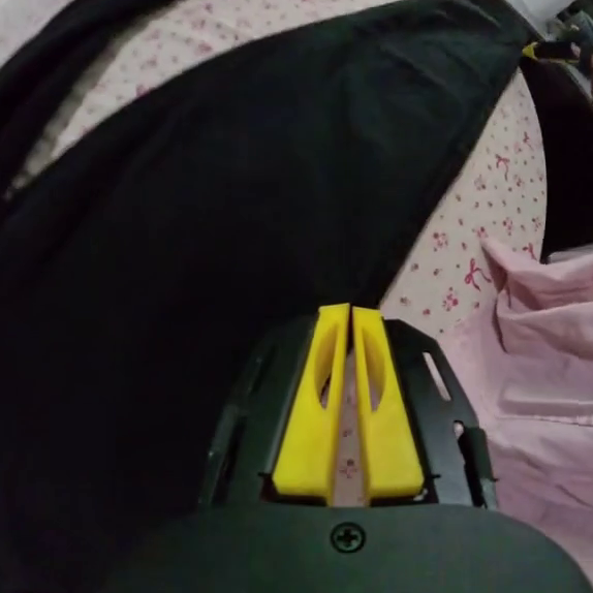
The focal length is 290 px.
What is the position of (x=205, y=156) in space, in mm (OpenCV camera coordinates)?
(-72, -106, 207)

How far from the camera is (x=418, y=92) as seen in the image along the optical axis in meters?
0.252

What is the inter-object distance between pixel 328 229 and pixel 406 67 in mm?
227

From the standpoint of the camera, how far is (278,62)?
228 millimetres

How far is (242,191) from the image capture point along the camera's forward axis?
0.209 m

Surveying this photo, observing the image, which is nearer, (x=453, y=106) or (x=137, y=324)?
(x=137, y=324)

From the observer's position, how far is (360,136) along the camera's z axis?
0.762ft

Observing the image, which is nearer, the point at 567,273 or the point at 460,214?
the point at 567,273

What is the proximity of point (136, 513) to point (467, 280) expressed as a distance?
34.5cm

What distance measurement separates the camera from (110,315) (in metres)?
0.183

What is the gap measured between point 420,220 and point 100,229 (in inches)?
10.12

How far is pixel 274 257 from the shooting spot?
0.684ft

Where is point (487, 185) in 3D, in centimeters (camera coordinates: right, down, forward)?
(20.3, -12.7, 26.2)

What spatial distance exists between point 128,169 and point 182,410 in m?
0.178

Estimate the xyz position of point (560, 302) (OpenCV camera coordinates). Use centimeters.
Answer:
(23.5, 0.2, 19.2)

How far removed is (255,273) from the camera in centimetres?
20.5

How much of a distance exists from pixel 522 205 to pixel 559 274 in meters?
0.128

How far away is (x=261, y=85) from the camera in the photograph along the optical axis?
0.222 metres

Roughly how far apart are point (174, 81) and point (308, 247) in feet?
0.655

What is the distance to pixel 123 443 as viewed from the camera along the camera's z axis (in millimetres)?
173

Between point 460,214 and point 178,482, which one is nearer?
point 178,482
